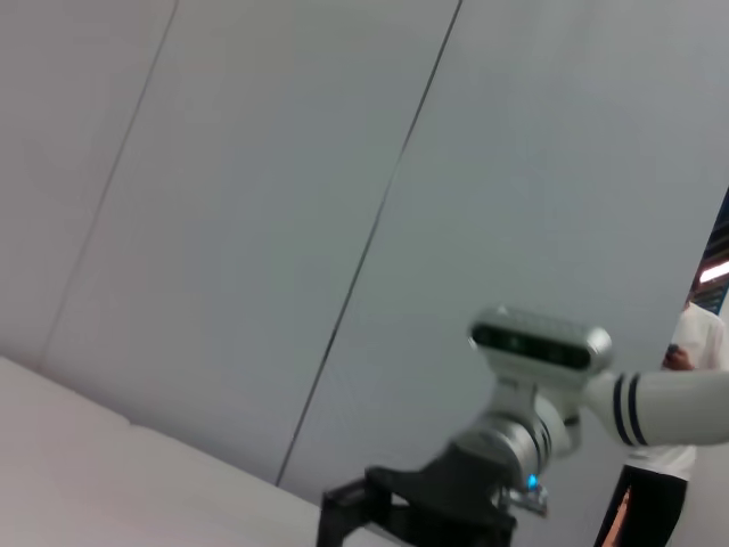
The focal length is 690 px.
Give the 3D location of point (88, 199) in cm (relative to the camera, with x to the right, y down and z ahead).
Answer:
(-36.9, -10.7, 96.2)

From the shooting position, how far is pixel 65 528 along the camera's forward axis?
22.29 inches

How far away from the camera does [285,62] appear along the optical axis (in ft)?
3.002

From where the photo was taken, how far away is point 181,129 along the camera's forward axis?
3.084 feet

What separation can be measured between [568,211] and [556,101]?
134 millimetres

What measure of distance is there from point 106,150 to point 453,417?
0.587 m

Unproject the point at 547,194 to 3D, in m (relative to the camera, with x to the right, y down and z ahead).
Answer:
(0.231, -0.102, 0.846)

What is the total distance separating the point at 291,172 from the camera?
0.908m

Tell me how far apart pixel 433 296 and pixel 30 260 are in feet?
1.846

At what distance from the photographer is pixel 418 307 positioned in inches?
34.25

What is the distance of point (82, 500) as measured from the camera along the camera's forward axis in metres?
0.626

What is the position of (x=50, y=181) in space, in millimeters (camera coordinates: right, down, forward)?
(-425, -134, 973)

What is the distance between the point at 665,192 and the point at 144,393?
0.705m

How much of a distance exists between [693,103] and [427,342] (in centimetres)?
42.0

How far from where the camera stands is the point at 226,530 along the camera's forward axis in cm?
68.5

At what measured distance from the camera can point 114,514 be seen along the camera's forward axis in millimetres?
625

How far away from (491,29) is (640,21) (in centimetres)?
17.4

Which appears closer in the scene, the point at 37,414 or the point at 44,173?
the point at 37,414

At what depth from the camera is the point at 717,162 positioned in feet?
2.667
